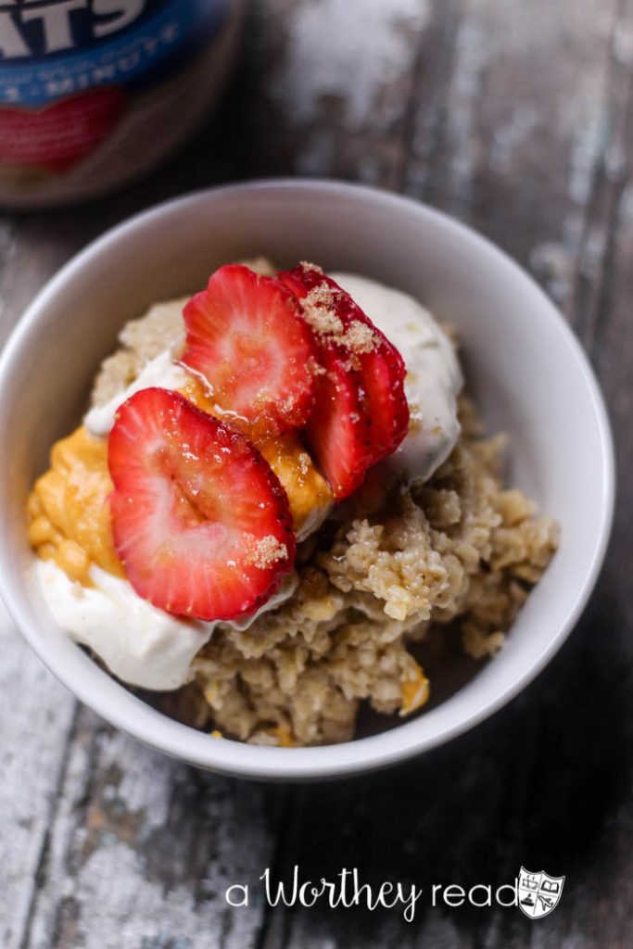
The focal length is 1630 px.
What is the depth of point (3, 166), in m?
0.352
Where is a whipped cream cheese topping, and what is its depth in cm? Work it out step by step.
Pixel: (175, 638)
Edges: (84, 643), (443, 333)
Span in pixels = √((443 - 84)² + (643 - 333)²) = 474 px
Real span ≈ 8.9 cm
Depth = focal length × real span / span in pixels = 1630 × 8.9 / 474 = 30.6 cm
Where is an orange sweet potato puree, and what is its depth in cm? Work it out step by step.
Pixel: (89, 487)
Edges: (30, 516), (311, 465)
Span in pixels = √((311 - 30)² + (516 - 465)²) = 286 px
Real span ≈ 5.4 cm
Depth = focal length × real span / span in pixels = 1630 × 5.4 / 286 = 30.8 cm
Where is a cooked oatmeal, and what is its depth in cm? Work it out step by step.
Pixel: (362, 591)
Edges: (169, 698), (552, 519)
Span in pixels = √((552 - 169)² + (698 - 519)²) = 423 px
Real span ≈ 8.1 cm
Depth = focal length × real span / span in pixels = 1630 × 8.1 / 423 = 31.2 cm
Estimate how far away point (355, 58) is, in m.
0.388
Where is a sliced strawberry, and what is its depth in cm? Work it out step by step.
Pixel: (196, 510)
Edges: (136, 392), (246, 612)
Span in pixels = √((246 - 136)² + (612 - 392)²) = 246 px
Real span ≈ 4.4 cm
Depth = focal length × real span / span in pixels = 1630 × 4.4 / 246 = 29.2 cm
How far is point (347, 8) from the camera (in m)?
0.392
